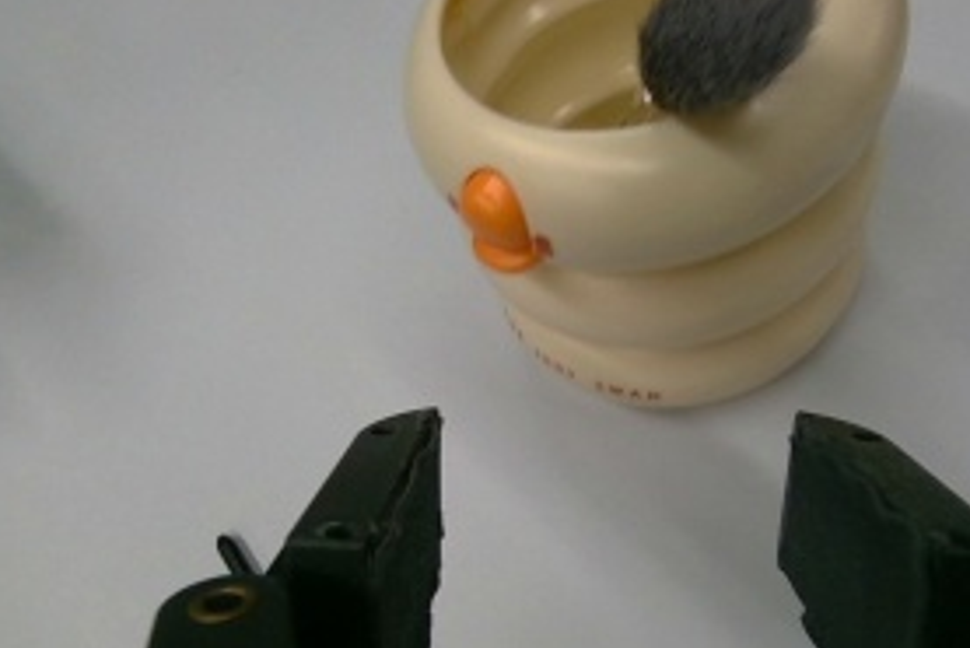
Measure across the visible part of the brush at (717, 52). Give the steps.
Actual span ≈ 2.3 cm
Endpoints: (639, 52), (800, 52)
Span in the image = 800 − 639 = 161 px
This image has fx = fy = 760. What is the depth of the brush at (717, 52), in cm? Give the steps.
Distance = focal length × actual span / span in the image = 760 × 2.3 / 161 = 10.9 cm
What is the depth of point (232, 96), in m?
0.330
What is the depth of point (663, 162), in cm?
13.2
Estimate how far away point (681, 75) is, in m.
0.112
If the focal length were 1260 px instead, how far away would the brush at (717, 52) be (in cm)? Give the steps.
Distance = focal length × actual span / span in the image = 1260 × 2.3 / 161 = 18.0 cm
